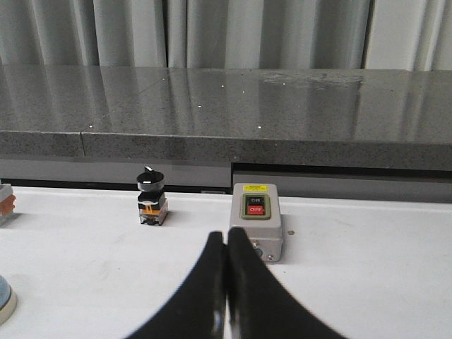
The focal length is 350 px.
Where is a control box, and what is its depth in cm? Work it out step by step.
Location: (255, 210)
Endpoints: (229, 222), (280, 222)
Size in pixels = 280 - 229 = 51 px
Real size: about 5.5 cm
Depth = focal length * real size / size in pixels = 350 * 5.5 / 51 = 37.7 cm
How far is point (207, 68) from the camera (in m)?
1.05
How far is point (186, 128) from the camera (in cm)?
53.4
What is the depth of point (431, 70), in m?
0.98
